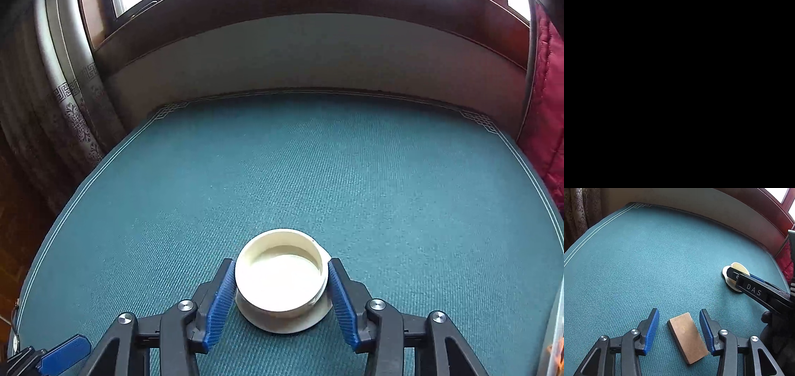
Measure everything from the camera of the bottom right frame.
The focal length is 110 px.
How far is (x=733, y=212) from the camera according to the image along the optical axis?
373 mm

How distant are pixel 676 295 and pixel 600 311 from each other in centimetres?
11.3

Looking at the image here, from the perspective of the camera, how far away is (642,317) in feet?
0.418

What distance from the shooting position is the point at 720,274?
208mm

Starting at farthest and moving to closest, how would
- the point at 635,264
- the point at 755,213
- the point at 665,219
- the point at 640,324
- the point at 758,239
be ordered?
the point at 758,239 → the point at 755,213 → the point at 665,219 → the point at 635,264 → the point at 640,324

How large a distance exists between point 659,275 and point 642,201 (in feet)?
1.469

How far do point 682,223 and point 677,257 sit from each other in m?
0.180

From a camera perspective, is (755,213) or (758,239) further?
(758,239)

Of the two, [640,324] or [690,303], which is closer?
[640,324]

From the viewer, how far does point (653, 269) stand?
17.6 cm

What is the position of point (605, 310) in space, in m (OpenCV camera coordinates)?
(-0.100, 0.038, 0.117)

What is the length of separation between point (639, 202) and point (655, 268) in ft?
1.425

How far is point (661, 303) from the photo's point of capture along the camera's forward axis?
0.475 ft

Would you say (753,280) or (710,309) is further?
(710,309)

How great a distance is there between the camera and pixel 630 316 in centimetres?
12.4

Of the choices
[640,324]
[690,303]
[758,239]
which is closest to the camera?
[640,324]

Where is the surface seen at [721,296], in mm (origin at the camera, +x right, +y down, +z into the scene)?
(72, 25, 176)

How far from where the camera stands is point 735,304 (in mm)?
173

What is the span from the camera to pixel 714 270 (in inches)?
8.27

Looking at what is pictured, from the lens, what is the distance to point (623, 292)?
0.457 ft

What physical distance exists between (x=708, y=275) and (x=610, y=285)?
0.562ft

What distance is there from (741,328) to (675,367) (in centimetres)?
12.2

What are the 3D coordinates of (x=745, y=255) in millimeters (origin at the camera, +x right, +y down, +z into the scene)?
(214, -87, 297)
